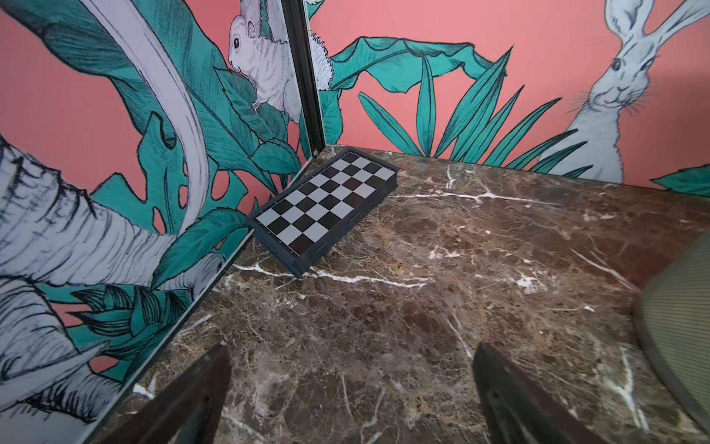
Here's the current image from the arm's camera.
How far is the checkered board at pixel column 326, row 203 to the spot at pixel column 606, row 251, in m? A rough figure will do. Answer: 0.40 meters.
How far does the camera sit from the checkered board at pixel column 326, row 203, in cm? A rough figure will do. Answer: 40 centimeters.
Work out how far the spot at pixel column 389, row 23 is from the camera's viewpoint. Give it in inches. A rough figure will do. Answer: 17 inches.
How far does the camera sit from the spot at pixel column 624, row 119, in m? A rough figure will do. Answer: 0.40 meters.
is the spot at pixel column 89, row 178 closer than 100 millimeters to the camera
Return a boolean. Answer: False
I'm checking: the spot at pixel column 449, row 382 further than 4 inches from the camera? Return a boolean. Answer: True
